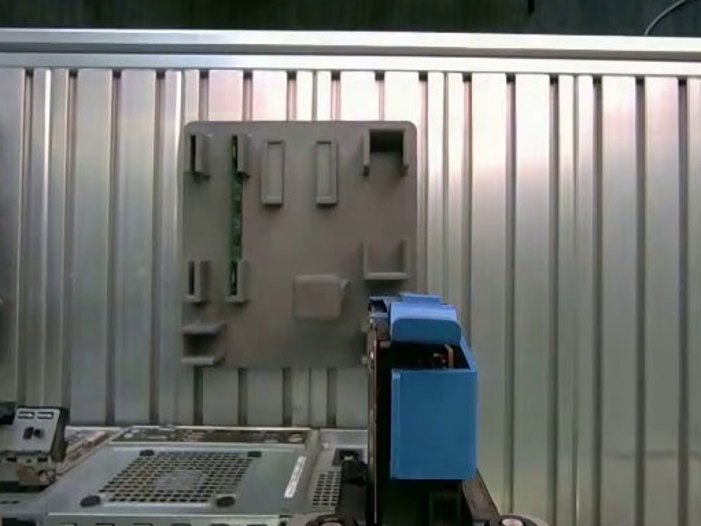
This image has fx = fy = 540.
Straight-line distance, the slatted table at (x=598, y=264) to the spot at (x=115, y=180)?
Answer: ~44.2 centimeters
Please estimate how far the spot at (x=410, y=342) lies from the spot at (x=412, y=393).
Answer: ~1.3 centimeters
Answer this for the image: the spot at (x=410, y=342) closer to the camera than the spot at (x=115, y=180)?
Answer: yes
the depth at the slatted table at (x=598, y=264)?
Answer: ~47.8 centimeters
